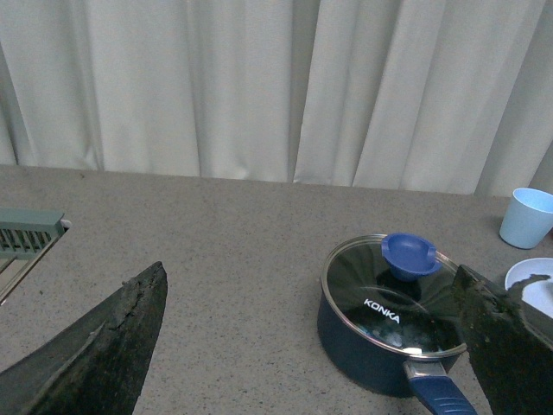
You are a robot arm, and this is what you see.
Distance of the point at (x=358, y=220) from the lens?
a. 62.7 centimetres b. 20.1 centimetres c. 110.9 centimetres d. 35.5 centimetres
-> a.
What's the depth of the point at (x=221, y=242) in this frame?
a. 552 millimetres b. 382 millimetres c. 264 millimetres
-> a.
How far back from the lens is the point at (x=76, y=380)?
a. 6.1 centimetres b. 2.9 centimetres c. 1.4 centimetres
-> a.
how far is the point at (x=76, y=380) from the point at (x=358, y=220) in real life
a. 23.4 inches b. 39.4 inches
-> a.
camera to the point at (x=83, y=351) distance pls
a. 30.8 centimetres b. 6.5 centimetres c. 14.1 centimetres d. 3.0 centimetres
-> b.
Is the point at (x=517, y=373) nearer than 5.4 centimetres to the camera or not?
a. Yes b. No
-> b.
